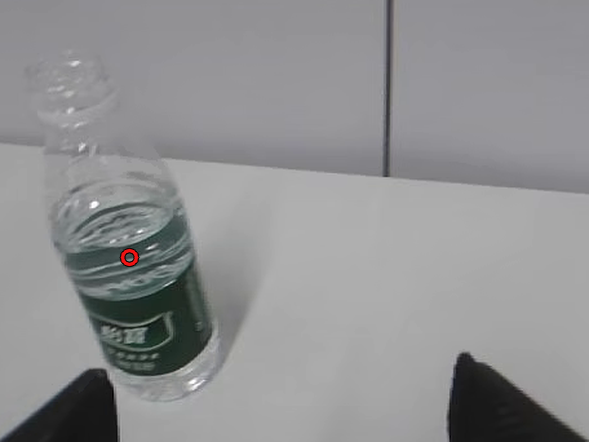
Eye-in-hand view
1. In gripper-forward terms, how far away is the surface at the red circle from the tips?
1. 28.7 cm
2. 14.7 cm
2
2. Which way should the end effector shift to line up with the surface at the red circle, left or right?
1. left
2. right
1
